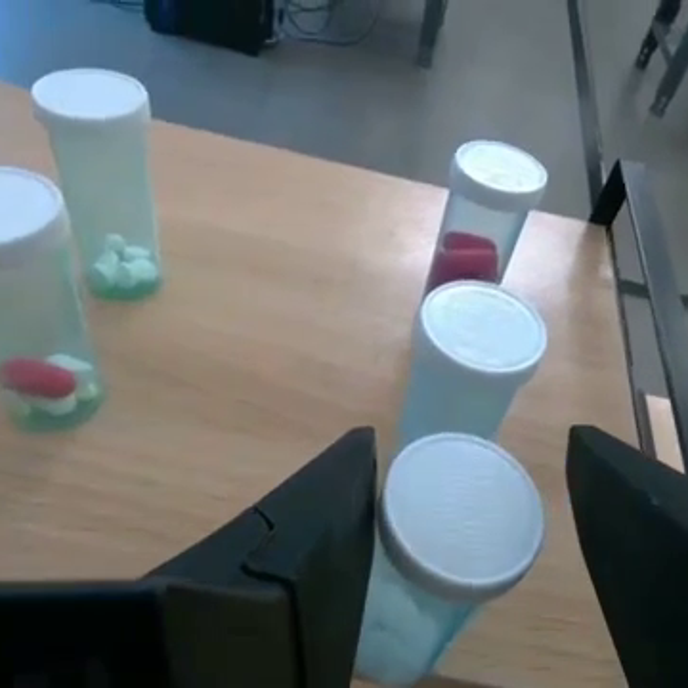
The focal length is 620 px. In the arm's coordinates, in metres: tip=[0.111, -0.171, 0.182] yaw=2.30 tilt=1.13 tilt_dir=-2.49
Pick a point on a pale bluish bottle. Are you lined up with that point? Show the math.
Pale bluish bottle: at (459, 515)
Going straight down, the gripper lands at: (427, 581)
Error right in the image: about -0.007 m, ignoring height (the point only appears right of the landing spot because of the viewpoint)
Error up in the image: about -0.017 m, ignoring height (the point only appears above the landing spot because of the viewpoint)
Image right, in the arm's axes = (cos(yaw), sin(yaw)) = (cos(2.30), sin(2.30)) = (-0.666, 0.746)
Image up, in the arm's axes = (-sin(yaw), cos(yaw)) = (-0.746, -0.666)
Move = error right * image right + error up * image up = -0.007 * (-0.666, 0.746) + (-0.017) * (-0.746, -0.666) = (0.017, 0.006) m
Target = tip + move = (0.111, -0.171) + (0.017, 0.006) = (0.128, -0.165) m
Length of the move = sqrt(0.017^2 + 0.006^2) = 0.018 m
Lined up (within 0.02 m)? 0.018 < 0.02, so yes
